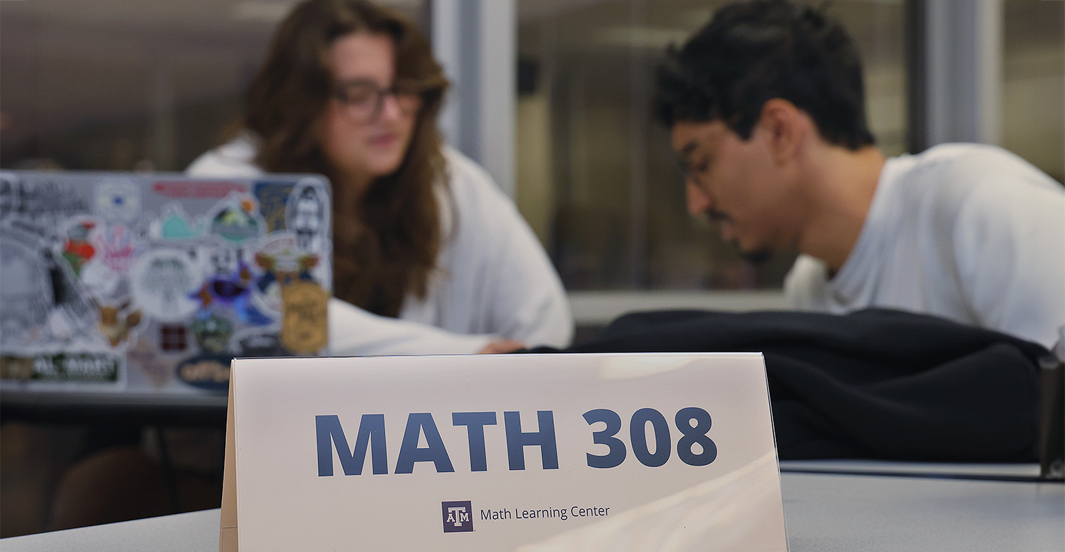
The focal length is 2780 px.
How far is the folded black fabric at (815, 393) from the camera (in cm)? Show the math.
Endpoints: (566, 351), (1038, 361)
True span ≈ 30.4 cm
Span in pixels = √((1038 - 566)² + (361 - 351)²) = 472 px
Depth = focal length · true span / span in pixels = 2780 · 30.4 / 472 = 179.1 cm
